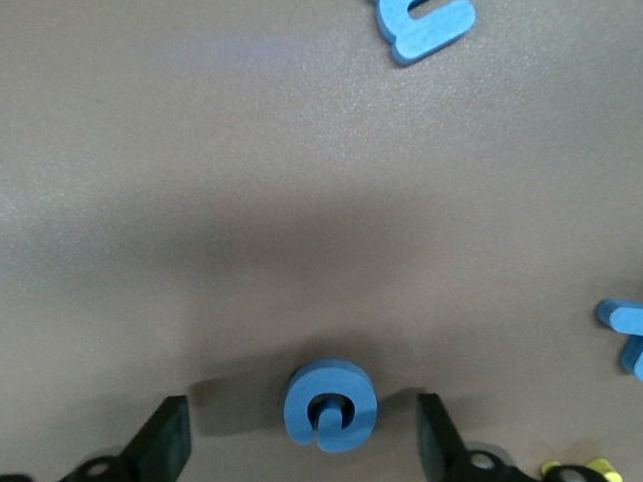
**Question:** Tell me the distance between the camera and the spot at (203, 109). Use millimetres. No need to be exact. Don't use digits.
**Answer:** One hundred thirty-five millimetres.

**Question:** The spot at (359, 117) or the spot at (89, 444): which one is farther away from the camera?
**Answer:** The spot at (89, 444).

**Question:** So how far away from us is the spot at (86, 29) in this picture, in millimetres? No need to be exact. Don't use digits.
**Answer:** One hundred thirty-two millimetres.

